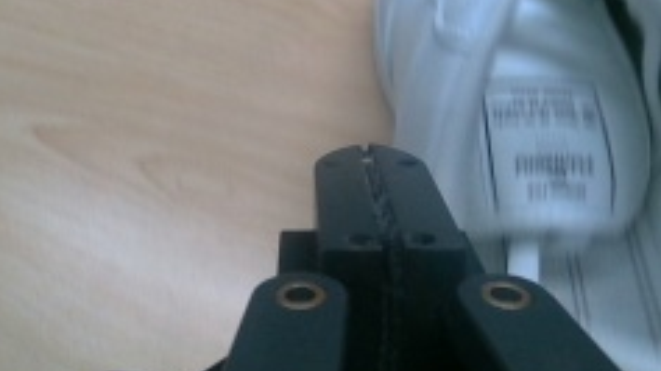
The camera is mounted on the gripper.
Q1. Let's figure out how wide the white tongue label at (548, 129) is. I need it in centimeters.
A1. Something like 3.3cm.

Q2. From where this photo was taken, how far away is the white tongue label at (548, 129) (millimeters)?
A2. I'd say 178mm.

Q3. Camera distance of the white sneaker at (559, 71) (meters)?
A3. 0.186m from the camera.

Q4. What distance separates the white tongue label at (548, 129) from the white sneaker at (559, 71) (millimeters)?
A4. 21mm

